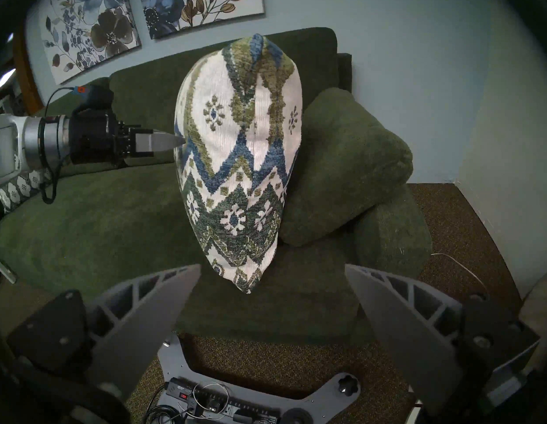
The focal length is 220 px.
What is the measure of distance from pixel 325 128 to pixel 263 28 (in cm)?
86.3

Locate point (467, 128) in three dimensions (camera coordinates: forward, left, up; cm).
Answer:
(107.5, -116.8, 50.3)

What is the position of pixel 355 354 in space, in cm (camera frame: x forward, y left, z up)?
(73.9, -30.7, -53.4)

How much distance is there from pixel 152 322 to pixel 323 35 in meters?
0.922

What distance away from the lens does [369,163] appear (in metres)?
0.325

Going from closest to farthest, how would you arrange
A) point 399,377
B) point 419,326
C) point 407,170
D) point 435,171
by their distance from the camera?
1. point 419,326
2. point 407,170
3. point 399,377
4. point 435,171

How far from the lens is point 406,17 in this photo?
772 millimetres

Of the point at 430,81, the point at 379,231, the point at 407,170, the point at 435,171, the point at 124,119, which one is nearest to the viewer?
the point at 407,170

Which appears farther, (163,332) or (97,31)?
(97,31)

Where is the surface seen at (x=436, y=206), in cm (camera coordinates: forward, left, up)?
(122.2, -101.2, 3.3)

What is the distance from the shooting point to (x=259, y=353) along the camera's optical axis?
78.8cm

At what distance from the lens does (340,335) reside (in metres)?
0.599

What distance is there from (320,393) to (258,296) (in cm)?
44.7

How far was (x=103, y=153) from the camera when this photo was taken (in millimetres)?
273

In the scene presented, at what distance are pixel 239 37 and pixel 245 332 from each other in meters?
1.276

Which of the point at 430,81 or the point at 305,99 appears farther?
the point at 430,81

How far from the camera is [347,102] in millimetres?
482

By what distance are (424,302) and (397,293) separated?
10 mm

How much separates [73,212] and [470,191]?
2.104 meters

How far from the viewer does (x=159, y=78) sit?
778 millimetres

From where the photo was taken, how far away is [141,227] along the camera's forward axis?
0.594 metres

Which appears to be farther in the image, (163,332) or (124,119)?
(124,119)

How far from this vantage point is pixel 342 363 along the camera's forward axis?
0.723 m
